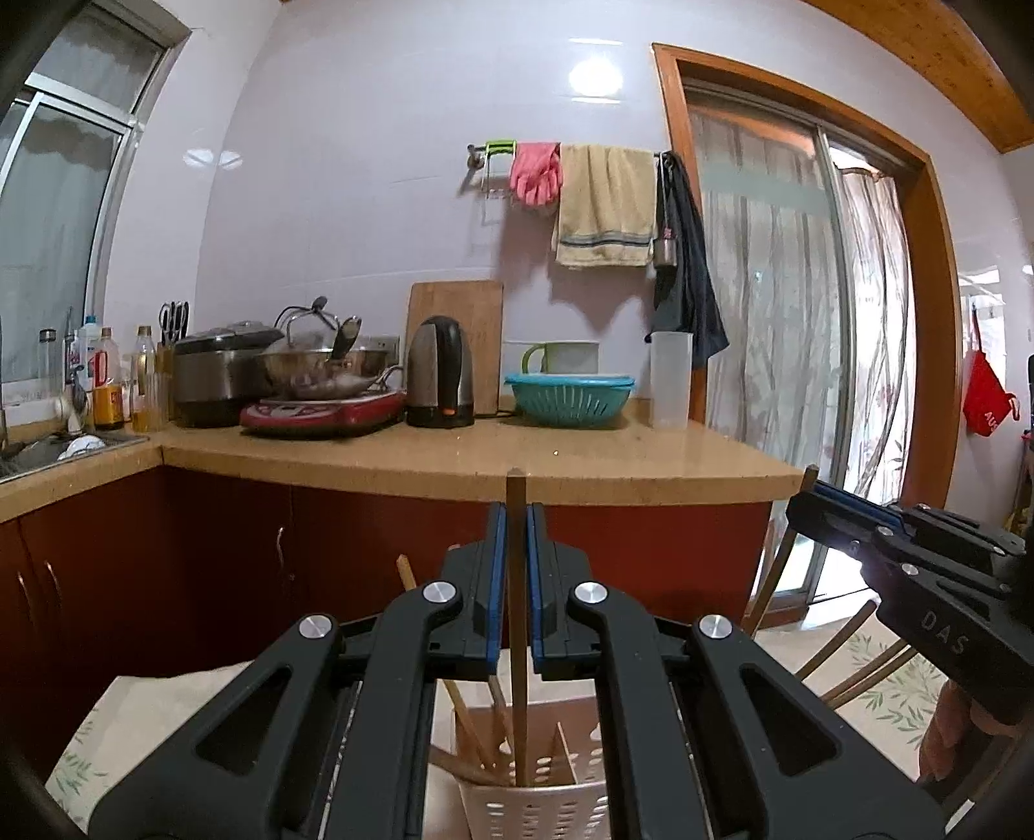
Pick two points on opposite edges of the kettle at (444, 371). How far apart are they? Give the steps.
Actual size ~ 14.1 cm
Endpoints: (406, 372), (472, 371)
Size in pixels = sqrt((472 - 406)**2 + (372 - 371)**2) = 66 px
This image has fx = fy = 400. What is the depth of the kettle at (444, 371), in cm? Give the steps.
Distance from the camera = focal length * actual size / size in pixels = 400 * 14.1 / 66 = 85.5 cm
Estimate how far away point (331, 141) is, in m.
1.002
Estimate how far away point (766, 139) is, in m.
1.099
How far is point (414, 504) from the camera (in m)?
0.528
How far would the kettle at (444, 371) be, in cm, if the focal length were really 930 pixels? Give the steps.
Distance from the camera = focal length * actual size / size in pixels = 930 * 14.1 / 66 = 198.7 cm
